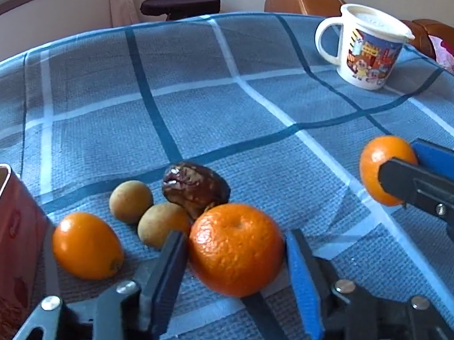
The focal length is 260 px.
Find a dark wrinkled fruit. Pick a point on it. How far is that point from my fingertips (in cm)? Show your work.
Where the fingertips would meet: pixel (234, 238), depth ≈ 13.1 cm
Dark wrinkled fruit: pixel (196, 187), depth ≈ 13.4 cm
Forward = object depth - fingertip depth = 13.4 - 13.1 = 0.3 cm
Right of the fingertips ≈ -2.0 cm
Down from the fingertips ≈ -2.6 cm
Total distance = sqrt(forward^2 + right^2 + down^2) = sqrt(0.3^2 + (-2.0)^2 + (-2.6)^2) = 3.3 cm
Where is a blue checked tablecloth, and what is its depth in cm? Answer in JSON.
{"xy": [199, 91], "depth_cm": 26.1}
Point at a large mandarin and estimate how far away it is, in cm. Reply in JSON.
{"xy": [237, 248], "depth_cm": 10.7}
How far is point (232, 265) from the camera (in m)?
0.10
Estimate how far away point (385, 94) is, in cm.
30.6
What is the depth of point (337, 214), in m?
0.16
